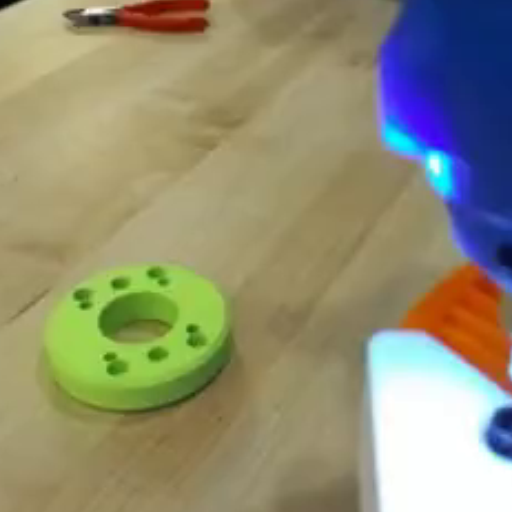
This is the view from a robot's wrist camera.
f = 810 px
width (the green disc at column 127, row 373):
8.5 cm
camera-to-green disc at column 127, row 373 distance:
36.5 cm
